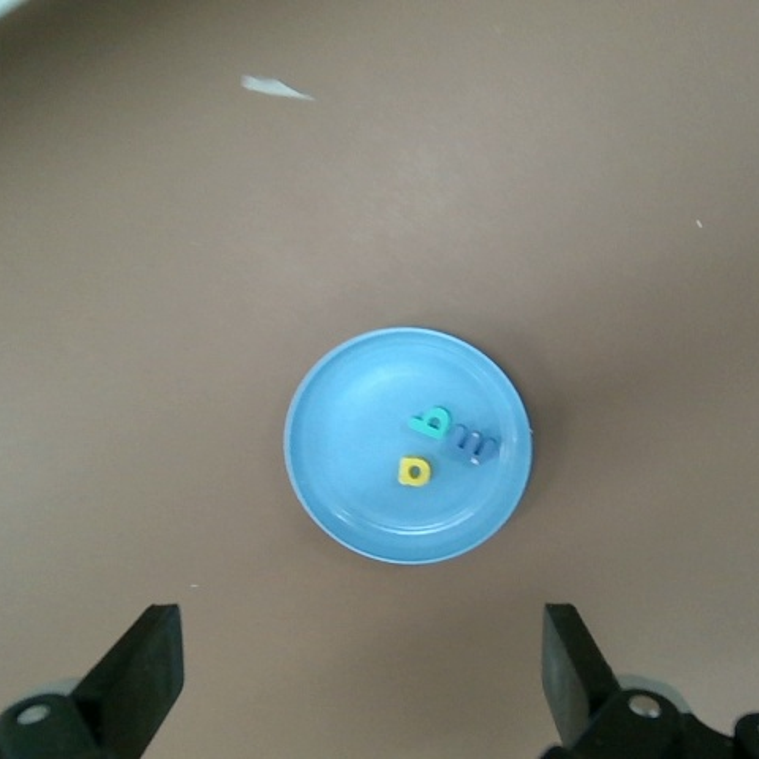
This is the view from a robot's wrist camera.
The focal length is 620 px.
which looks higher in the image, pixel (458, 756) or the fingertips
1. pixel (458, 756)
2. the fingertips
2.
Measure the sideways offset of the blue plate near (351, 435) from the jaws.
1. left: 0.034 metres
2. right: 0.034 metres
1.
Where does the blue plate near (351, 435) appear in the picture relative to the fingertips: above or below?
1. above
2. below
1.
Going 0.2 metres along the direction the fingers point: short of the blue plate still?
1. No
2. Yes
2.
